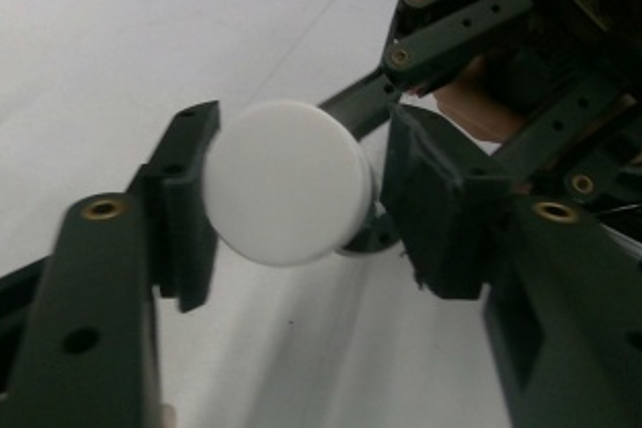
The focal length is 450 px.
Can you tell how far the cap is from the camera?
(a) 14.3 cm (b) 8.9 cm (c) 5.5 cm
b
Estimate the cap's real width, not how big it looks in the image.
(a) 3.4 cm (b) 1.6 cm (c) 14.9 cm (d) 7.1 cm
a
